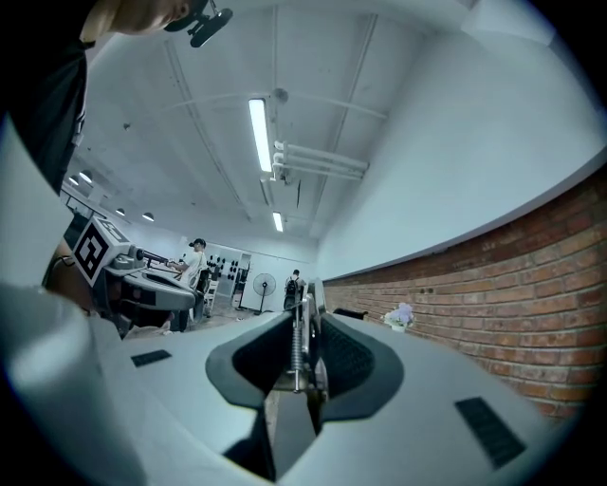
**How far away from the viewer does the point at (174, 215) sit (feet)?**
15.8

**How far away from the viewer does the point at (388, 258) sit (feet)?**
3.4

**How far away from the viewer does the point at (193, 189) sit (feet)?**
12.1

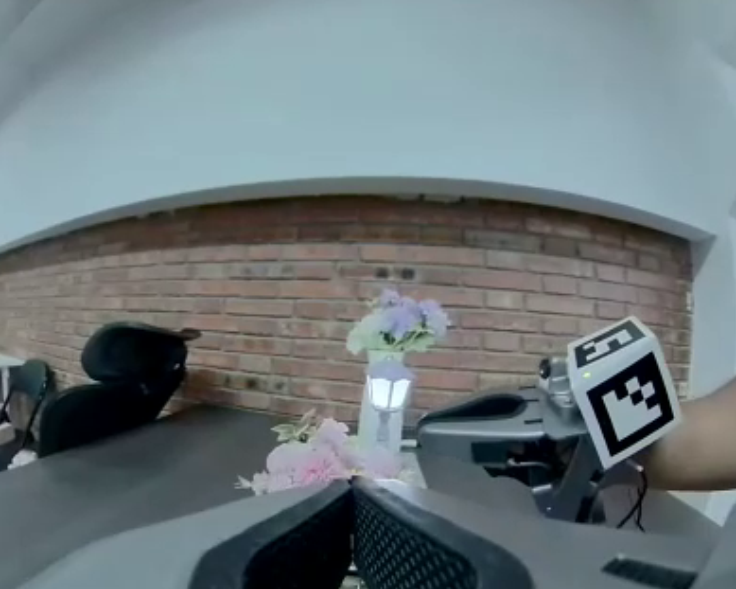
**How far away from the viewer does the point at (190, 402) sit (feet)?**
2.6

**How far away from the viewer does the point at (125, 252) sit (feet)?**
3.0

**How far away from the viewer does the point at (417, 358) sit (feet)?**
2.5

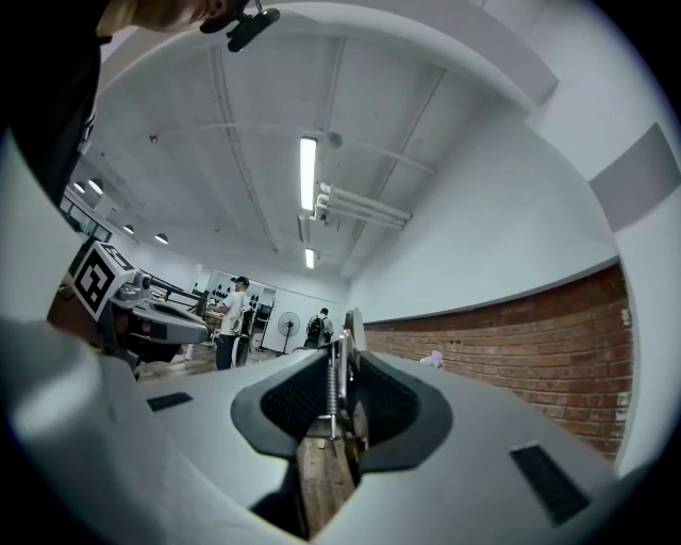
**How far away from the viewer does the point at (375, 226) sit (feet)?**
9.5

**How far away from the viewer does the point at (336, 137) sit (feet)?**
4.4

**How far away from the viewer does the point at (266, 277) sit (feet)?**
16.7

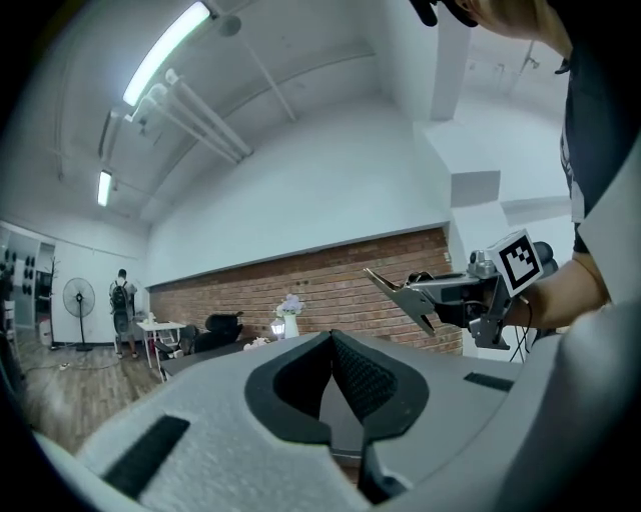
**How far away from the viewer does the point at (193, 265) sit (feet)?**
4.8

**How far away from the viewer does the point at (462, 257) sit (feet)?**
2.4

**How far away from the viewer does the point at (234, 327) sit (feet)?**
3.5

